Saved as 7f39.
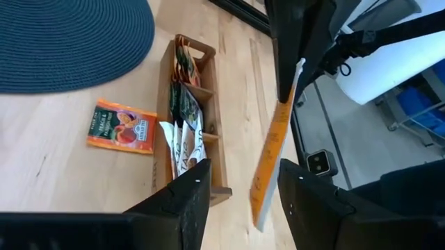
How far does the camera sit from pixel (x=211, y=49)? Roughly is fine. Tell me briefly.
0.37 m.
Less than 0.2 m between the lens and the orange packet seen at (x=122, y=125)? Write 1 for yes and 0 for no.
0
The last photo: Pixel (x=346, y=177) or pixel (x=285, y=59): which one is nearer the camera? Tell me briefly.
Closer: pixel (x=285, y=59)
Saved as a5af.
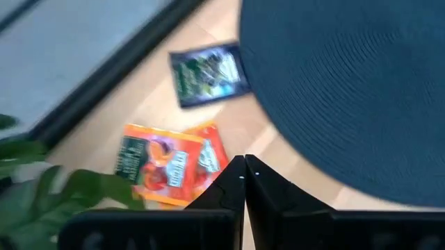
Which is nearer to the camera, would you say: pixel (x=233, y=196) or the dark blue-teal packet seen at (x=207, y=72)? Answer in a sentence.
The closer one is pixel (x=233, y=196).
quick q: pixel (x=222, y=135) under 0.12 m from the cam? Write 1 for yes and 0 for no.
0
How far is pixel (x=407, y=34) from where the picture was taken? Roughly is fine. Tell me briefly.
Looks like 0.25 m.
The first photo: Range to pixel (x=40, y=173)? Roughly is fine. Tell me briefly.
Estimated at 0.22 m.
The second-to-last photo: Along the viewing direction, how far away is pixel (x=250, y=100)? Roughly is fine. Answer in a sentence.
It's 0.46 m away.
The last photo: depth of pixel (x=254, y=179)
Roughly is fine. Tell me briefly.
0.08 m, roughly.
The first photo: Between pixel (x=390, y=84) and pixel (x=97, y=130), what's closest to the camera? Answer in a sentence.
I'd say pixel (x=97, y=130).
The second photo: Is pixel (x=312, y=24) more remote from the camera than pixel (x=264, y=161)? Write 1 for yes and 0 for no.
1
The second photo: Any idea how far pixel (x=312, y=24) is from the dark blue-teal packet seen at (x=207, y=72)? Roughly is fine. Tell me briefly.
Around 0.13 m, point to point.
